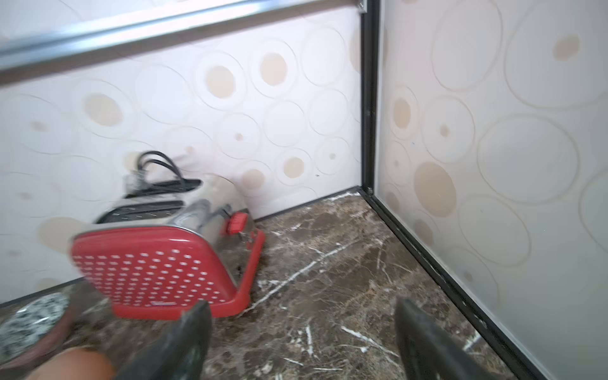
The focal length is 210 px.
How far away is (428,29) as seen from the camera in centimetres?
33.1

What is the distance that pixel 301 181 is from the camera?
605mm

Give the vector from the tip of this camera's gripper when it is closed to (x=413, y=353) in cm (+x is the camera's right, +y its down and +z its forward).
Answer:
(4.2, 0.8, -1.4)

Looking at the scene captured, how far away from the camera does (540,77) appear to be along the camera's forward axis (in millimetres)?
223

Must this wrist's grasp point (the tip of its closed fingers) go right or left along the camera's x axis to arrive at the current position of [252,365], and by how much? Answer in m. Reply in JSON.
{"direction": "left", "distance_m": 0.077}

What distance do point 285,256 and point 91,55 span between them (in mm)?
493

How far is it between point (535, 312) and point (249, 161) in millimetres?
561

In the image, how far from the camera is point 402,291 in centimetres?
36.7

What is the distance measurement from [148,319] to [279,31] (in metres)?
0.581

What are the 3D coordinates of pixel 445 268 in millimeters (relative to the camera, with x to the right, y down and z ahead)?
(282, 147, 422)

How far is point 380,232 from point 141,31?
1.833 feet

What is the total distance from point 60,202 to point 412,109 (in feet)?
2.524

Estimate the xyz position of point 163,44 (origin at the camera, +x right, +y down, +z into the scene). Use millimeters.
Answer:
(-252, -244, 385)

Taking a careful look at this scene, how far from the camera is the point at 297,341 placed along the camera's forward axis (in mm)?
336

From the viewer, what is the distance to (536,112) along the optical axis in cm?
23.3

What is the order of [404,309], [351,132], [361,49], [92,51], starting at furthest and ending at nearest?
[351,132], [361,49], [92,51], [404,309]

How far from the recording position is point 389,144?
51.2 centimetres

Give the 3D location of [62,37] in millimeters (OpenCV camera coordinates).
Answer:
(-371, -218, 328)

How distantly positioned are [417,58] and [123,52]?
51.6 cm

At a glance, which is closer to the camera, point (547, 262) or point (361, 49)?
point (547, 262)

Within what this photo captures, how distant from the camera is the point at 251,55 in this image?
42.9 cm

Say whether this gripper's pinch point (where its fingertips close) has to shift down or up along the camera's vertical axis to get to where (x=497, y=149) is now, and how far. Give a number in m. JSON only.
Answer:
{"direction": "up", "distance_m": 0.100}

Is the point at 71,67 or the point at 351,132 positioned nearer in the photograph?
the point at 71,67

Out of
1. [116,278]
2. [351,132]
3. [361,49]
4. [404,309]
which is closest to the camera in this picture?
[404,309]

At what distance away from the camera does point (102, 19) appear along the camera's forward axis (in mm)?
340

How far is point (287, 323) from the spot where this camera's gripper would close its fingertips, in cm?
31.1

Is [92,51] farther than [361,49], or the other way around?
[361,49]
